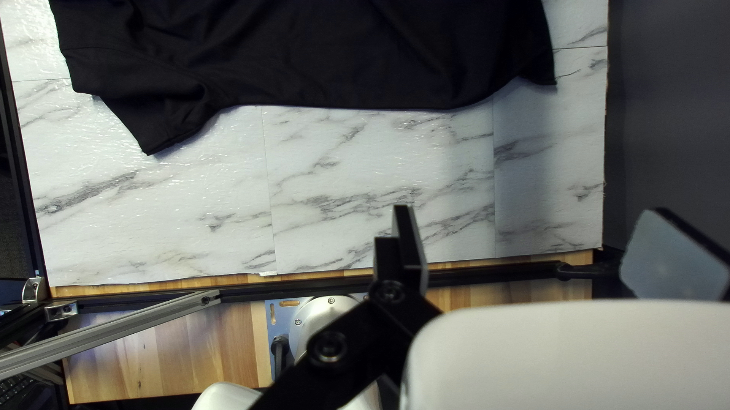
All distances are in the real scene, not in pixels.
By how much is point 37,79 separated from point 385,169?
0.46 m

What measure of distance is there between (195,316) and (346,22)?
0.45 m

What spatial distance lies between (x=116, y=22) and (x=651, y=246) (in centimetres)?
58.0

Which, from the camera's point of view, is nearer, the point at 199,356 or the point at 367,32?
the point at 367,32

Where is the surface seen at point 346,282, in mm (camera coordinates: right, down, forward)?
(-12, 108, 558)

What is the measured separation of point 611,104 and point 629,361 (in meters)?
0.59

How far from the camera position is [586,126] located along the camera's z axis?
54.7 centimetres

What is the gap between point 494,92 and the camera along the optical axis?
532 millimetres

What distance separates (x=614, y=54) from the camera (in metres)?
0.53

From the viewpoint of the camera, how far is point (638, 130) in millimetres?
532

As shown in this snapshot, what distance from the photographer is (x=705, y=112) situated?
1.472 feet

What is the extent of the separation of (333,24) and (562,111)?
12.86 inches

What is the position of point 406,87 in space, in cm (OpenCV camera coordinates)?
(6.6, -15.4, 52.6)

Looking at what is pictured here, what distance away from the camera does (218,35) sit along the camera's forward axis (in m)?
0.50

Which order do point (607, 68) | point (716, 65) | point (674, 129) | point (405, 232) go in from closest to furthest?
point (405, 232), point (716, 65), point (674, 129), point (607, 68)

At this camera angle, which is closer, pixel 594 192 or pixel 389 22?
pixel 389 22

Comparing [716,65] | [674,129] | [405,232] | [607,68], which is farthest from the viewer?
[607,68]

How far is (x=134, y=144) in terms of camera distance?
52.4 centimetres

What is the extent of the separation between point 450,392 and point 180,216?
54.1 cm

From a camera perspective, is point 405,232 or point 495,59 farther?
point 495,59

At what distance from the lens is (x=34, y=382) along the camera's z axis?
565mm

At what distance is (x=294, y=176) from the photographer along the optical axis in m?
0.54

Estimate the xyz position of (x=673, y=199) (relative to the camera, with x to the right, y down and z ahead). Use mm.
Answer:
(393, -6, 497)
